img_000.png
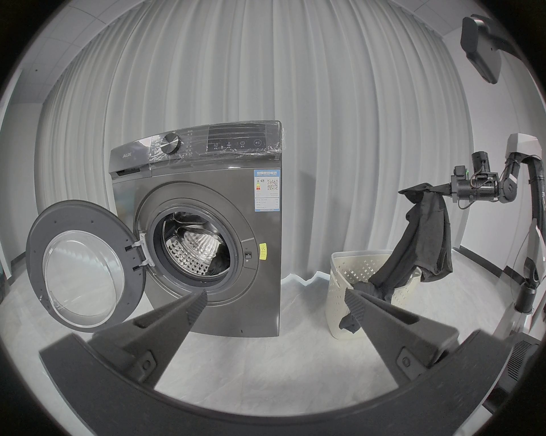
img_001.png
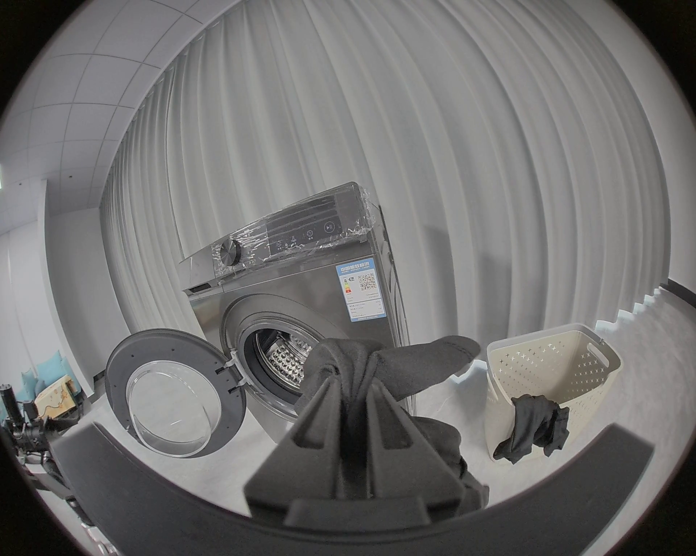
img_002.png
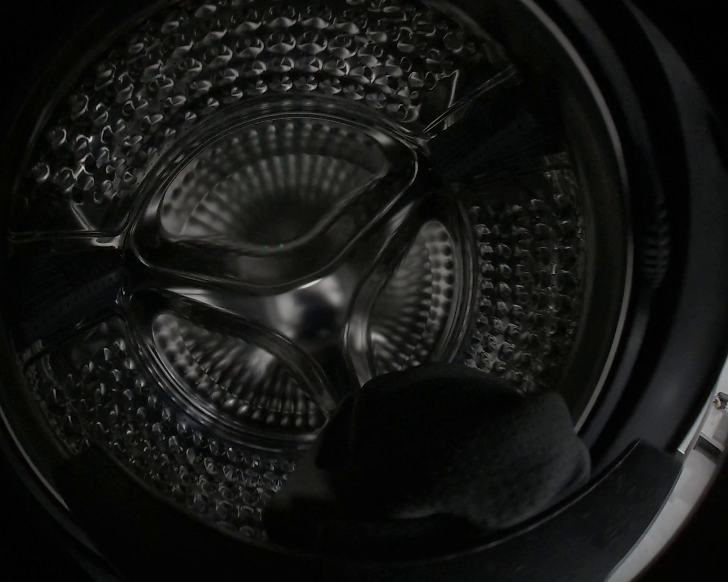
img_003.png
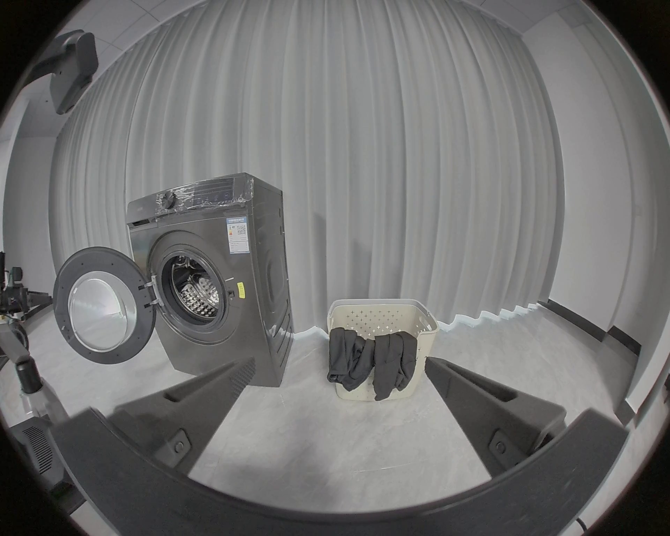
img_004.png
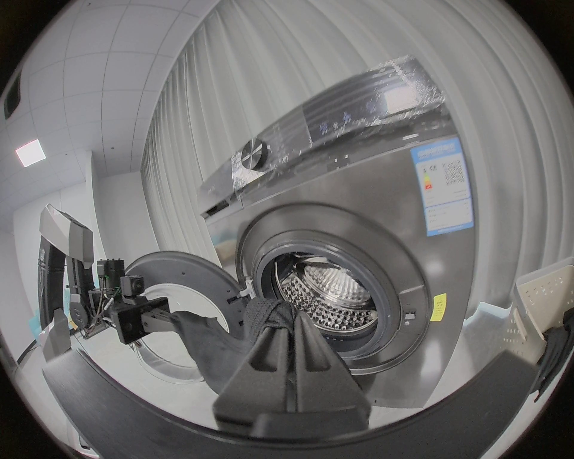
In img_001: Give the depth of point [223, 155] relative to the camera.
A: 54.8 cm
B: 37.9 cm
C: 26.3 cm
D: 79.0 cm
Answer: D
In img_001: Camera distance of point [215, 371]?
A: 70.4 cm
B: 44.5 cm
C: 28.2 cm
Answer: B
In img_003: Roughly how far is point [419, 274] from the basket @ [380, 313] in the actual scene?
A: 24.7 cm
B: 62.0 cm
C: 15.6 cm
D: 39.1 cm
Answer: D
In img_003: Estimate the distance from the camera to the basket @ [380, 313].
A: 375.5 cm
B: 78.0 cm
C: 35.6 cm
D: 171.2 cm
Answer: B
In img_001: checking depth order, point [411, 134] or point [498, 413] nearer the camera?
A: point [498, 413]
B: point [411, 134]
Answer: A
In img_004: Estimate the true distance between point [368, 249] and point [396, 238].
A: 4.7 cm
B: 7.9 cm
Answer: A
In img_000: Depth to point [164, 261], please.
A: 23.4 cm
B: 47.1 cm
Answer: B
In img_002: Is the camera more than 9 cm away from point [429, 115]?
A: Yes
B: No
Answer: A
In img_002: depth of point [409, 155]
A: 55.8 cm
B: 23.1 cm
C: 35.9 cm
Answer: B
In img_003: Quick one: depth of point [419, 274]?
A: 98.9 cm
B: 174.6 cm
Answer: A
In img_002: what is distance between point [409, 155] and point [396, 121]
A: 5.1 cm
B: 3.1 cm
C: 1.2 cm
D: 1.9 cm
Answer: A
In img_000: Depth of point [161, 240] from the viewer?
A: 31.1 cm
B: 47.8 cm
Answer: B
